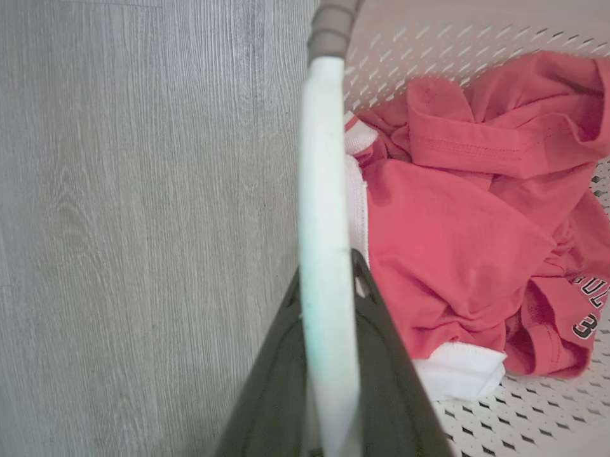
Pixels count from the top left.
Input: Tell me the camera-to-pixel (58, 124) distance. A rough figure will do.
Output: 362 millimeters
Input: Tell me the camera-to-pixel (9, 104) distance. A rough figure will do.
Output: 351 millimeters
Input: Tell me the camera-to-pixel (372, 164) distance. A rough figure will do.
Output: 179 millimeters
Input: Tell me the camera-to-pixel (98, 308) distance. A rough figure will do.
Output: 388 millimeters
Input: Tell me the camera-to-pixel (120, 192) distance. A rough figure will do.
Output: 380 millimeters
